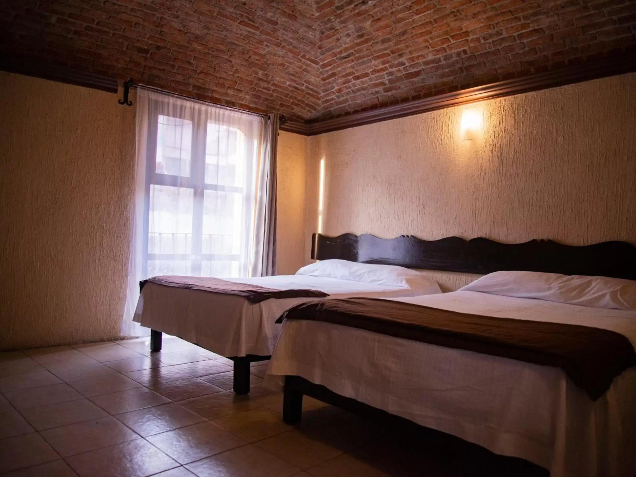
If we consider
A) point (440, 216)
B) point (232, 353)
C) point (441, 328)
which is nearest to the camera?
point (441, 328)

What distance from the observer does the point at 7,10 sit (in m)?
3.58

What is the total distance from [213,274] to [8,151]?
2.08 metres

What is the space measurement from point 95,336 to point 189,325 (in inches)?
55.6

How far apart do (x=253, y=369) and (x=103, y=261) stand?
1.79 meters

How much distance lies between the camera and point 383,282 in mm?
4376

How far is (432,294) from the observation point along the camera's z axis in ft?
13.7

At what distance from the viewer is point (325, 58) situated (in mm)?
4824

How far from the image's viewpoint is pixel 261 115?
5400 mm

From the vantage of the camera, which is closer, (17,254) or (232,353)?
(232,353)

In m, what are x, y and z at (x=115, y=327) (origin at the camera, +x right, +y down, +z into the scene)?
(-1.84, 0.81, 4.51)

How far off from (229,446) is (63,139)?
315 centimetres

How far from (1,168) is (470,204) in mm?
3875

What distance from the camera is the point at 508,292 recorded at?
3.58 meters

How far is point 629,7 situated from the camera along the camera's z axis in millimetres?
3095

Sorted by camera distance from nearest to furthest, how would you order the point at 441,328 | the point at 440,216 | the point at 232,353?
the point at 441,328 → the point at 232,353 → the point at 440,216

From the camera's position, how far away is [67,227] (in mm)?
4252

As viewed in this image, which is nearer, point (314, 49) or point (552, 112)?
point (552, 112)

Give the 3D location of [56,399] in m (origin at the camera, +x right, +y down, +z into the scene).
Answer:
(-1.52, 0.94, 2.88)

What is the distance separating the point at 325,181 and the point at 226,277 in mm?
1622

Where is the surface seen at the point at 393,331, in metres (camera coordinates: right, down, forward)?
(0.33, 0.40, 2.12)

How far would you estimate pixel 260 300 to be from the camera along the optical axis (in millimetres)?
3123

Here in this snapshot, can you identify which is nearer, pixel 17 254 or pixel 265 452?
pixel 265 452
